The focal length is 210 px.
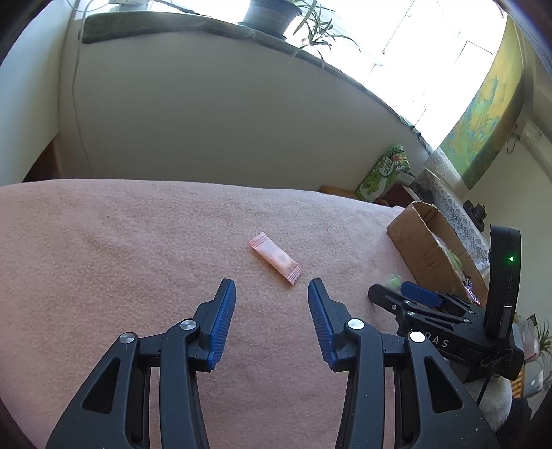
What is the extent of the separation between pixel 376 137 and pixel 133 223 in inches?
33.99

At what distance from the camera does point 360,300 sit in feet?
0.60

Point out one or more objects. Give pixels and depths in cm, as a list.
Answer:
- pink sachet (275,257): 16.9 cm

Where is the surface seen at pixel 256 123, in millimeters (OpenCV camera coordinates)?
(-43, -294, 540)

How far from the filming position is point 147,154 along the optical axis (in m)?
0.48

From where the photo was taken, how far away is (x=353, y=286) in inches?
7.54

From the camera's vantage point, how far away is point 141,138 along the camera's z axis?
437 mm

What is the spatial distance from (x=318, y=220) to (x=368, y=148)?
707 mm

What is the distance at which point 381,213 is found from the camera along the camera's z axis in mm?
325

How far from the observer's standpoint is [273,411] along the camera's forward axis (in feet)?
0.31

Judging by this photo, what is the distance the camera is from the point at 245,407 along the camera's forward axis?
0.300ft

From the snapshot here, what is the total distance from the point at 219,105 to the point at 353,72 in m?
1.28

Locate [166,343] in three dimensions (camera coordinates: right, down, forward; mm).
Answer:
(-39, 42, 64)

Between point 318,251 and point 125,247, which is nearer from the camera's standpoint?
point 125,247

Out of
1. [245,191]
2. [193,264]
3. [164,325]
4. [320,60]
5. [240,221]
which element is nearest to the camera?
[164,325]

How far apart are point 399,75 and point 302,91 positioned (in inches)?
58.99

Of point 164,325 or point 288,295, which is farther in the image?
point 288,295

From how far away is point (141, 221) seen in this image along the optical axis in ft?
0.47
